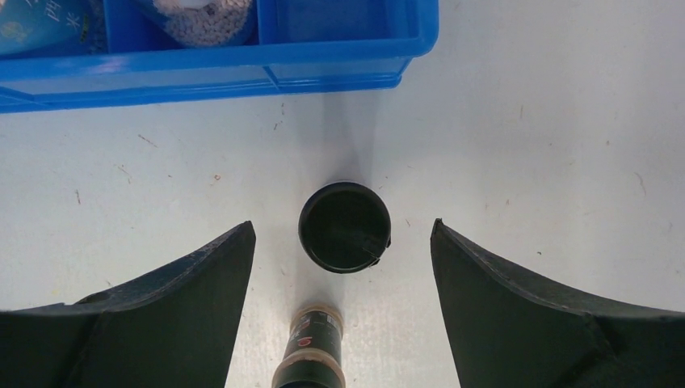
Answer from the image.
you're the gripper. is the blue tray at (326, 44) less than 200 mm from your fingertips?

Yes

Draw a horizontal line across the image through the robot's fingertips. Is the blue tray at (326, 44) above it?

Yes

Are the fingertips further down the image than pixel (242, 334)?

No

